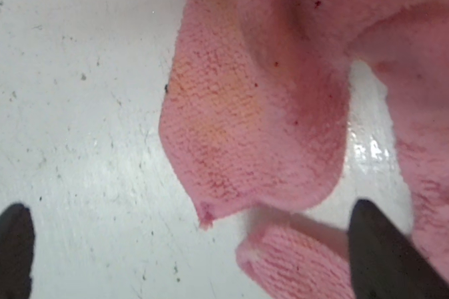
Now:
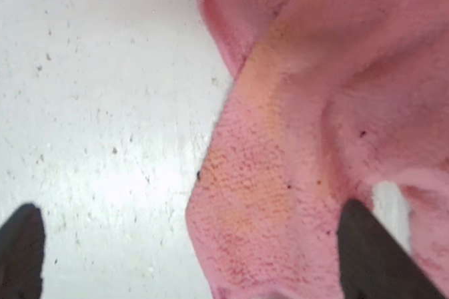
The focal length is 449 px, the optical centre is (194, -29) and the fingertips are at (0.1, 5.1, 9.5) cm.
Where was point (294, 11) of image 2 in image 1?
out of view
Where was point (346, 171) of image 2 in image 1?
[307, 52]
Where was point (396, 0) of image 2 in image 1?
out of view
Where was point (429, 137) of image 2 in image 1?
out of view
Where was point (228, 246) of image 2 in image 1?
[205, 158]
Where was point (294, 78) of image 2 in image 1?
out of view
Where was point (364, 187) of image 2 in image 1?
[332, 70]
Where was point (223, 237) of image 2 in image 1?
[199, 149]
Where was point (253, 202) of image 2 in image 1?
[223, 108]
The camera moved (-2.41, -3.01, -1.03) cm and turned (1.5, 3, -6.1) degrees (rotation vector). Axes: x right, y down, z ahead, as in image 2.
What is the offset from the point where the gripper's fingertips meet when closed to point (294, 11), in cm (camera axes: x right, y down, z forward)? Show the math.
In image 1: out of view, so can't triangulate
Depth ≈ 14.1 cm
Right of the camera = (x − centre x) × depth ÷ focal length = (294 − 194) × 14.1 ÷ 449 = 3.1 cm
Down from the camera = (y − centre y) × depth ÷ focal length = (11 − (-29)) × 14.1 ÷ 449 = 1.3 cm
Offset = (right, down, depth) − fingertips = (3.1, 1.3, 14.1) − (0.1, 5.1, 9.5) = (3.0, -3.8, 4.6) cm
Is that point where the fingertips would close? no
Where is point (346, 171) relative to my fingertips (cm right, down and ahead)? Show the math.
In image 1: (307, 52)
Lens distortion: small, but non-square pixels can throw off triangulation
Depth ≈ 13.9 cm
Right of the camera ≈ 4.7 cm
Down from the camera ≈ 5.8 cm
Offset = (right, down, depth) − fingertips = (4.7, 5.8, 13.9) − (0.1, 5.1, 9.5) = (4.6, 0.7, 4.4) cm
Is that point where the fingertips would close? no
